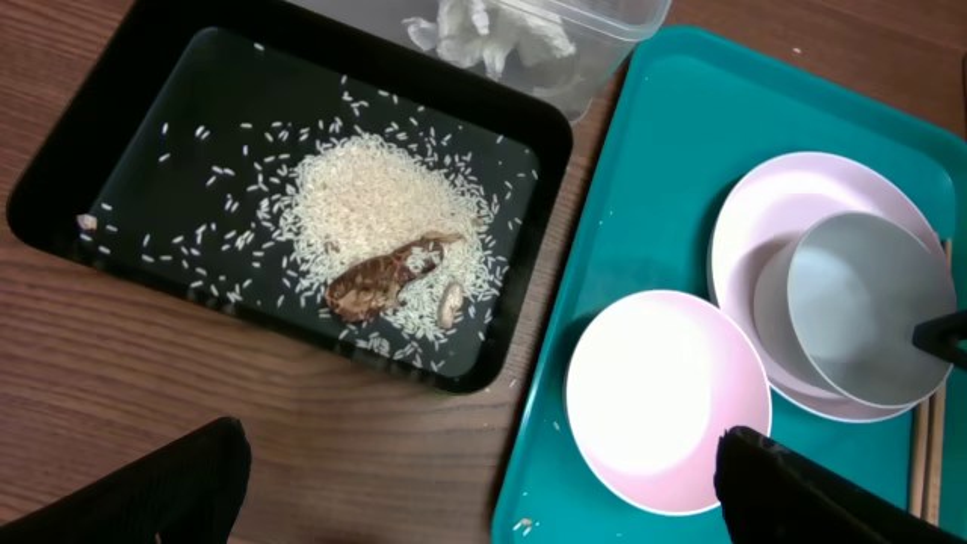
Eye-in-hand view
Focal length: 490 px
Question: Break down the path from the hand to the black tray near column 183, row 74 into its three gripper-frame parts. (Unit: cm)
Answer: 19.4 centimetres left, then 4.9 centimetres up, then 26.5 centimetres forward

Question: I need the approach-axis distance from the fingertips to the pale plate near column 801, row 188. (Unit: cm)
Answer: 27.7 centimetres

Question: left or right of the gripper, the pale plate near column 801, row 188?
Answer: right

